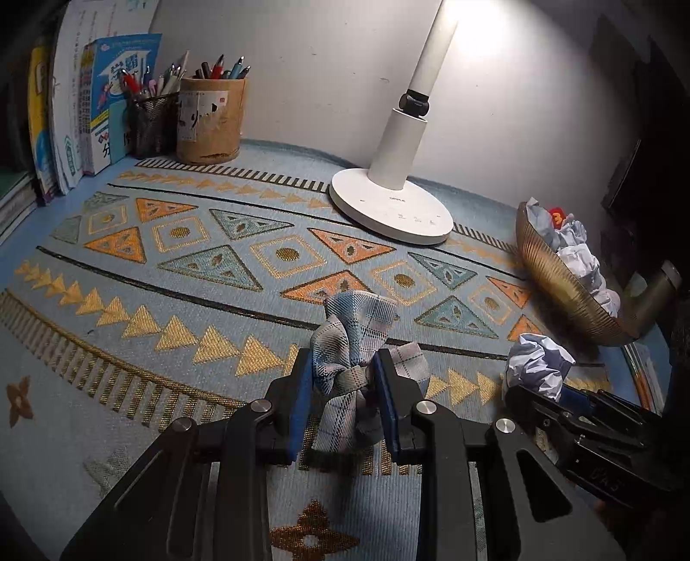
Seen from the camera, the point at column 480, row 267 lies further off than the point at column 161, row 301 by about 13.0 cm.
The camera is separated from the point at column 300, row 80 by 28.7 cm.
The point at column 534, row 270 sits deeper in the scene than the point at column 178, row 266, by 7.8 cm.
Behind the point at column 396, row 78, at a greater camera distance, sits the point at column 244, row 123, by 5.5 cm.
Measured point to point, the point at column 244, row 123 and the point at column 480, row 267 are 39.2 cm apart.
